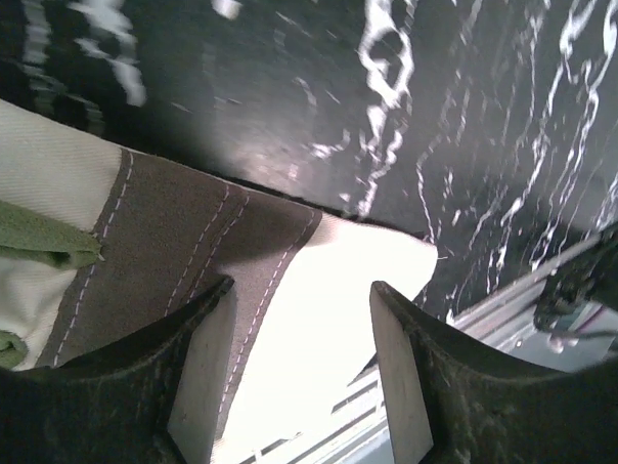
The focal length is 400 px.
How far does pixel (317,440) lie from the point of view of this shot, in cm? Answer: 25.1 cm
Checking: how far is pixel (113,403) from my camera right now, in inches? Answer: 2.2 in
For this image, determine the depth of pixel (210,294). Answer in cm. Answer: 12.4 cm
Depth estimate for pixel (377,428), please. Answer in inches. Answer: 11.5 in
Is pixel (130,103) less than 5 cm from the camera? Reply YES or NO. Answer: NO
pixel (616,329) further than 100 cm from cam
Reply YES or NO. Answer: NO
